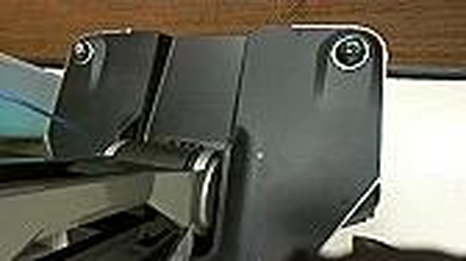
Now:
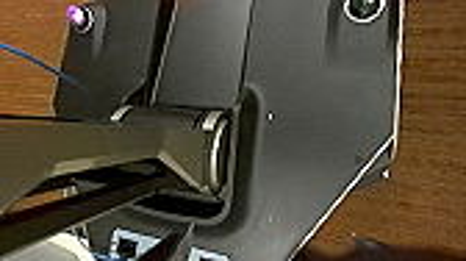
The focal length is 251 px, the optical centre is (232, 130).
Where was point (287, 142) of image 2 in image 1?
[276, 182]
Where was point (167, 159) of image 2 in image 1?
[157, 203]
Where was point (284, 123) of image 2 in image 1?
[274, 163]
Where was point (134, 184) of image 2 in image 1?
[122, 233]
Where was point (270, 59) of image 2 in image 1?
[262, 99]
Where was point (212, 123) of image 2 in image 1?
[203, 163]
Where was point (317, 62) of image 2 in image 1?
[306, 104]
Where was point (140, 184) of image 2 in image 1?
[130, 231]
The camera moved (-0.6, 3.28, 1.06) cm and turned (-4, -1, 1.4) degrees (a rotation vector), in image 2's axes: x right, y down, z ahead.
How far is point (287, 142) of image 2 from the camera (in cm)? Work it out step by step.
In image 1: (276, 182)
Lens distortion: small
With the camera's turn undone = (276, 182) rotated by (4, 1, -1.4) degrees = (281, 163)
Disparity in y = 163 - 142 = 21 px
Pixels from centre = 163 - 130 = 33 px
Depth = (focal length * move down - pixels from centre * move ahead) / disparity = (251 * 3.28 - 33 * 1.06) / 21 = (823.28 - 34.98) / 21 = 788.3 / 21 = 37.5 cm
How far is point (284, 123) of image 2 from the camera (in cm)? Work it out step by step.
In image 1: (274, 163)
Lens distortion: small
With the camera's turn undone = (274, 163) rotated by (4, 1, -1.4) degrees = (279, 144)
Disparity in y = 144 - 123 = 21 px
Pixels from centre = 144 - 130 = 14 px
Depth = (focal length * move down - pixels from centre * move ahead) / disparity = (251 * 3.28 - 14 * 1.06) / 21 = (823.28 - 14.84) / 21 = 808.44 / 21 = 38.5 cm
